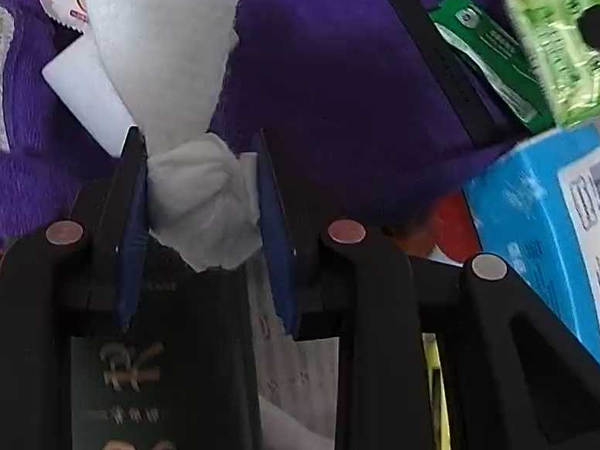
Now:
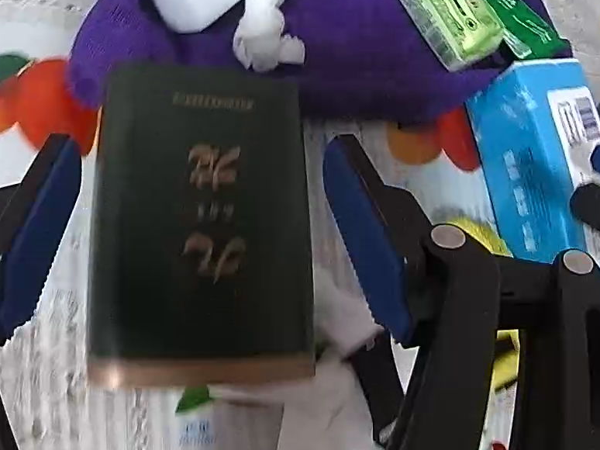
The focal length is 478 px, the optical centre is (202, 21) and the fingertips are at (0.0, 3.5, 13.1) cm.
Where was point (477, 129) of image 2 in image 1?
[477, 214]
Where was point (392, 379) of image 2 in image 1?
out of view
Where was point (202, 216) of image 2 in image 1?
[121, 420]
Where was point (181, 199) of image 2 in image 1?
[95, 401]
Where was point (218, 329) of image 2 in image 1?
out of view
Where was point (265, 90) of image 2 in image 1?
[187, 275]
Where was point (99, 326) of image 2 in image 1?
out of view
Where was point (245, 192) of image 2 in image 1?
[170, 390]
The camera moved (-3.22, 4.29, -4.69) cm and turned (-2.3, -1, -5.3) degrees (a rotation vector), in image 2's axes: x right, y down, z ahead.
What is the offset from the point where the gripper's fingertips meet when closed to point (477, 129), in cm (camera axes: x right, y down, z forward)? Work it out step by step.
Match in image 1: (477, 214)
Lens distortion: too large to triangulate
Depth ≈ 26.8 cm
Right of the camera ≈ 17.9 cm
Down from the camera ≈ 7.0 cm
From the fingertips = (right, down, depth) - fingertips = (17.9, 7.0, 26.8) - (0.0, 3.5, 13.1) = (17.9, 3.5, 13.7) cm
Between the fingers? no
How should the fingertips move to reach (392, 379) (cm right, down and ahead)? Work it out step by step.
Match in image 1: out of view, so can't triangulate
Depth ≈ 16.4 cm
Right of the camera ≈ 8.9 cm
Down from the camera ≈ 16.8 cm
From the fingertips = (right, down, depth) - fingertips = (8.9, 16.8, 16.4) - (0.0, 3.5, 13.1) = (8.9, 13.3, 3.3) cm
Between the fingers? no
